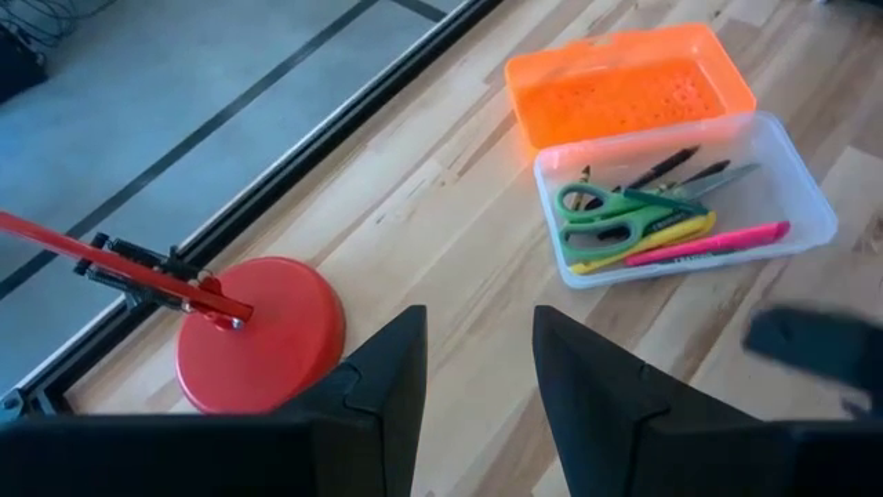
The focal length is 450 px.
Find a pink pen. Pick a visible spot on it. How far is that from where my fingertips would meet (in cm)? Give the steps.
Where the fingertips would meet: pixel (485, 330), depth ≈ 11.0 cm
Pink pen: pixel (747, 239), depth ≈ 37.2 cm
Ahead = object depth - fingertip depth = 37.2 - 11.0 = 26.2 cm
Right of the fingertips ≈ 24.4 cm
Down from the fingertips ≈ -2.9 cm
Straight-line distance = sqrt(ahead^2 + right^2 + down^2) = sqrt(26.2^2 + 24.4^2 + (-2.9)^2) = 35.9 cm
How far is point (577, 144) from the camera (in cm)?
41.5
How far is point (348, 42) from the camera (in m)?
1.963
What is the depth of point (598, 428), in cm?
7.2
